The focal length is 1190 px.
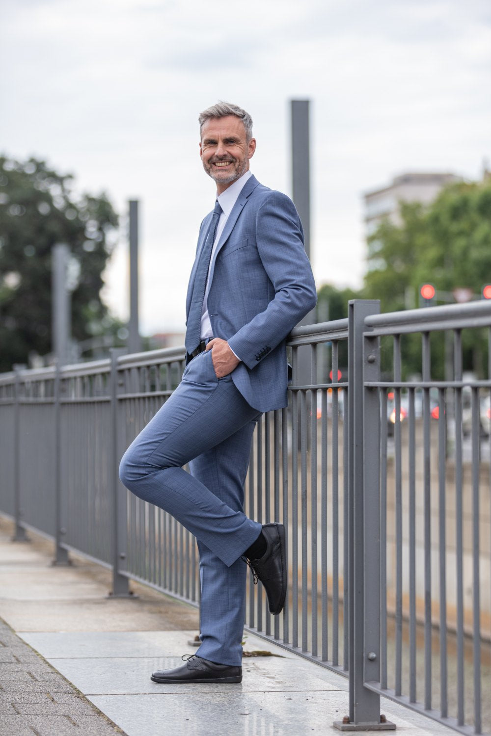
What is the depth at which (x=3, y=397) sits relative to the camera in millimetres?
11234

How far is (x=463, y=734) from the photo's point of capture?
10.1 feet

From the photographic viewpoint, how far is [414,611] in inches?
141

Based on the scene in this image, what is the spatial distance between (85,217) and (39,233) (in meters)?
2.35

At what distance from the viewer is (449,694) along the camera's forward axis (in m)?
3.24

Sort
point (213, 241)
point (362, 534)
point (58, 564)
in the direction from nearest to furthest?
point (362, 534)
point (213, 241)
point (58, 564)

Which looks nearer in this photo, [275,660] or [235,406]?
[235,406]

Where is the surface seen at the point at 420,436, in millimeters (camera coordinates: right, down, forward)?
(503, 199, 3443)

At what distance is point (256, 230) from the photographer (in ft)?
13.6

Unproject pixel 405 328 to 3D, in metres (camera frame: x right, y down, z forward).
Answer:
(0.46, -0.11, 3.41)

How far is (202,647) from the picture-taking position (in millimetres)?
4348

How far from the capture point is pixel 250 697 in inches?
164

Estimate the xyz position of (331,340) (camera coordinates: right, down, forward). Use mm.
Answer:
(283, -90, 3951)

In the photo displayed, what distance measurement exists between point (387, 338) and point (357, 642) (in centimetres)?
94

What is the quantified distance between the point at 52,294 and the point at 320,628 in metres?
51.8

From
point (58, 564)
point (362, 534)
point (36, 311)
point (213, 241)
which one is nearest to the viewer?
point (362, 534)

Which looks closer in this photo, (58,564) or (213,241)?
(213,241)

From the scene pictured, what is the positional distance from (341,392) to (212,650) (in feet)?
3.69

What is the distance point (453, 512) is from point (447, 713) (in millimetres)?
537

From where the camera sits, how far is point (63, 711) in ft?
12.8

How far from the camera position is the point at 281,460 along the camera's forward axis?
14.6 ft

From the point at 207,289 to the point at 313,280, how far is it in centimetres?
43
